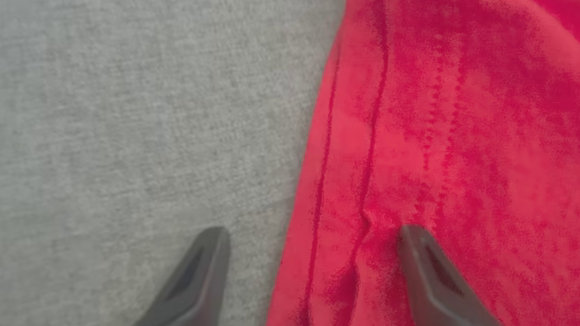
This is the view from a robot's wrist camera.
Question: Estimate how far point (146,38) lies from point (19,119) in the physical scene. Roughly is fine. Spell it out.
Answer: Three centimetres

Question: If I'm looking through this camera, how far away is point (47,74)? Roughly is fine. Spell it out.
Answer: Ten centimetres

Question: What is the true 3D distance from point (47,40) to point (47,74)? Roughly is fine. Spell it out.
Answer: One centimetre

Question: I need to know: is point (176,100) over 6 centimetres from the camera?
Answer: Yes

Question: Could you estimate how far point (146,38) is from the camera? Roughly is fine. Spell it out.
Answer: Eleven centimetres

